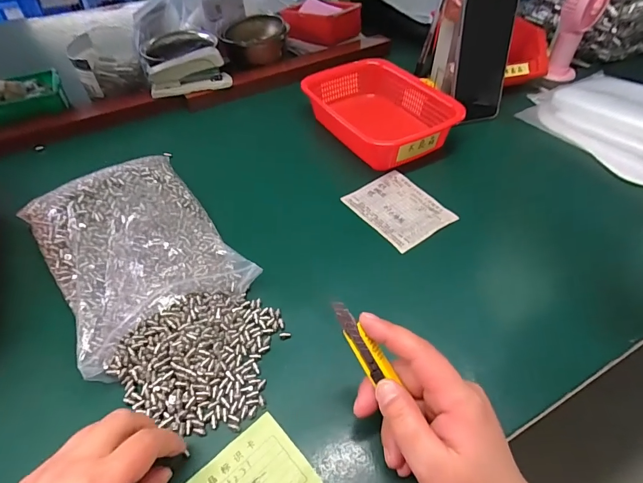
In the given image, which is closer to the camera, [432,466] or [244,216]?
[432,466]

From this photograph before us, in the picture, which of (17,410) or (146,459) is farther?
(17,410)

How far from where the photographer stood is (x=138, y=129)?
64.9 centimetres

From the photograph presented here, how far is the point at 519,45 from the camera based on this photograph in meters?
0.626

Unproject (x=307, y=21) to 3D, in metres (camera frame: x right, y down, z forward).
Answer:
(-0.026, -0.416, 0.718)

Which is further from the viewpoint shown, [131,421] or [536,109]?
[536,109]

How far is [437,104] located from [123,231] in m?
0.432

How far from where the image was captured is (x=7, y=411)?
1.266 ft

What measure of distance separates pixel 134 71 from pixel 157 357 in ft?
1.691

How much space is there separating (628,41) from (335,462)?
2.929ft

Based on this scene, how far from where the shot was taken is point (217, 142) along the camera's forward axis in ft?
2.391

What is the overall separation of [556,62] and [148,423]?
80.8 cm

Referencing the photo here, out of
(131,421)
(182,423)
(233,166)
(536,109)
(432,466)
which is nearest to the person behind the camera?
(432,466)

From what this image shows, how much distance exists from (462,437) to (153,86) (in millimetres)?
631

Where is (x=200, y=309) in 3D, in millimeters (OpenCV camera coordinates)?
(-110, 61, 345)

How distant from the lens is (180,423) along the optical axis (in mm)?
289

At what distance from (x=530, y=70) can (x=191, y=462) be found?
2.335ft

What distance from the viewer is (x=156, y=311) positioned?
0.349 metres

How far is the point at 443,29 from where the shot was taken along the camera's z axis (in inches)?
22.83

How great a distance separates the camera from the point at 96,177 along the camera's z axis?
1.340 ft

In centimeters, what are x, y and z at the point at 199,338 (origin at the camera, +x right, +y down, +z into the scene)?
(-10.5, 8.3, 32.6)

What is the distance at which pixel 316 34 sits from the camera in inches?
28.84

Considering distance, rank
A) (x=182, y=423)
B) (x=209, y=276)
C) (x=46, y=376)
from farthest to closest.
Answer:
(x=46, y=376) → (x=209, y=276) → (x=182, y=423)
